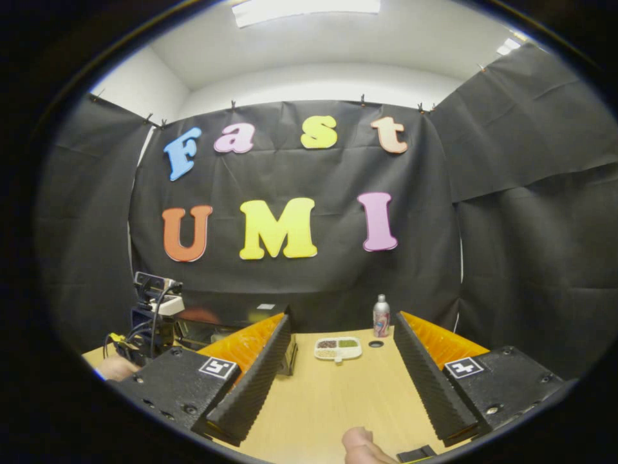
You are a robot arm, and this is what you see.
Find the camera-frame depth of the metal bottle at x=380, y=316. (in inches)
26.1 inches.
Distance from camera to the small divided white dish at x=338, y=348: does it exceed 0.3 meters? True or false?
True.
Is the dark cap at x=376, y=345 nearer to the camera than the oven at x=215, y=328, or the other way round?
The oven.
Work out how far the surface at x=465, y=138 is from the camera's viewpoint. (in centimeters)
66.5 centimeters.
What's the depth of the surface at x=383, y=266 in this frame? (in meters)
0.862 meters.
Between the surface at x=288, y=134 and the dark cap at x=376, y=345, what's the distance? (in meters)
1.136 meters.
